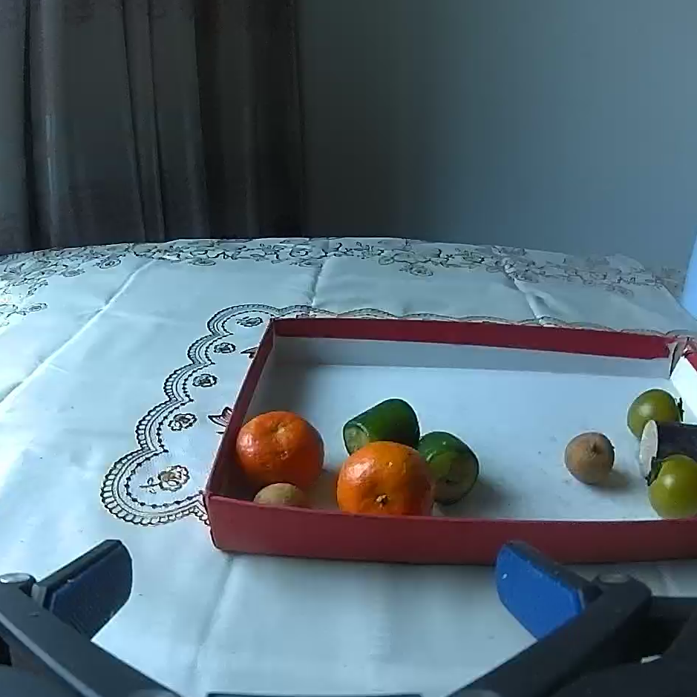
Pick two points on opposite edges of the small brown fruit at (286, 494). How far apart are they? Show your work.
Physical span: about 2.2 cm
Edge pixels: (256, 494), (305, 494)
Span in the image = 305 - 256 = 49 px
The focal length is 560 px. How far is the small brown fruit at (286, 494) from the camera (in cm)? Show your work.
Distance = focal length * physical span / span in the image = 560 * 2.2 / 49 = 25.1 cm
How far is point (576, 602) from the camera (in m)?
0.09
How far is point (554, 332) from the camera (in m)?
0.37
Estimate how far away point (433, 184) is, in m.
1.20
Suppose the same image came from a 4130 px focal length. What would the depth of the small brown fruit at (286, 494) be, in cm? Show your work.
Distance = focal length * physical span / span in the image = 4130 * 2.2 / 49 = 185.4 cm
